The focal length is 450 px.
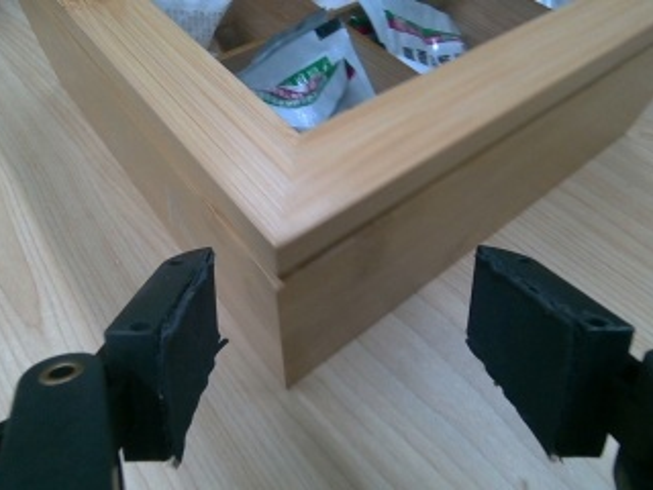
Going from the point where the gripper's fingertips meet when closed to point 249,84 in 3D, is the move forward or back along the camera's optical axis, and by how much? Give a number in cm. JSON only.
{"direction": "forward", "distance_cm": 3.2}

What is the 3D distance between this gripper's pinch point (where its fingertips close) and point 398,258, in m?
0.034

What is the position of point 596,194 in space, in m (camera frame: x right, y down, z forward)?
(0.131, -0.024, 0.220)

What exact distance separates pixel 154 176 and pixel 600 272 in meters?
0.187

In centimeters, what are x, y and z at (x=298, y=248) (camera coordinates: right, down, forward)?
(-0.6, 0.1, 9.4)

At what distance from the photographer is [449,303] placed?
183 mm

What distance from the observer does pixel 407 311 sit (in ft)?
0.591

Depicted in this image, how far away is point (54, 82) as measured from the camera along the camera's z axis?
0.254 m

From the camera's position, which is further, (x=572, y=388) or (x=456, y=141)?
(x=456, y=141)

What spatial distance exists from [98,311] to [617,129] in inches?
10.05

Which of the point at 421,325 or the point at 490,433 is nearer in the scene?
the point at 490,433

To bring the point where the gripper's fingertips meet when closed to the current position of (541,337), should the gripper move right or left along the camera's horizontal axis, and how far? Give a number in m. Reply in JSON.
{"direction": "right", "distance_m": 0.033}

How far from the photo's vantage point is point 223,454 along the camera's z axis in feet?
0.481

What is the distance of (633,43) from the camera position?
0.146 meters

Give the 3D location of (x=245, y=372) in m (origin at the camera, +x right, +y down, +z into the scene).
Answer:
(-0.030, 0.047, 0.163)

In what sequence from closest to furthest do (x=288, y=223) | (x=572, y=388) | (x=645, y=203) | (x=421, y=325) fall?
(x=572, y=388) < (x=288, y=223) < (x=421, y=325) < (x=645, y=203)

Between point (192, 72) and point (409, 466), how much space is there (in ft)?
0.455

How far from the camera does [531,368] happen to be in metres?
0.079

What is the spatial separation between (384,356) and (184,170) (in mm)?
101

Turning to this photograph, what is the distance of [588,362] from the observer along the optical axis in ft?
0.227

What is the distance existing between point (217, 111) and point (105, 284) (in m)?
0.109

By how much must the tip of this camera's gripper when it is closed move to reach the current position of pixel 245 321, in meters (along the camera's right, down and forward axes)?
(-0.032, 0.020, 0.041)

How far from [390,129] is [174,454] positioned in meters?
0.083

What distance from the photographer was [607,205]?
0.217 metres

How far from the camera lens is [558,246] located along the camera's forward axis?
202 millimetres

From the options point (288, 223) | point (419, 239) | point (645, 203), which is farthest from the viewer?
point (645, 203)

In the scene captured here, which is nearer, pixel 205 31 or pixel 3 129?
pixel 205 31
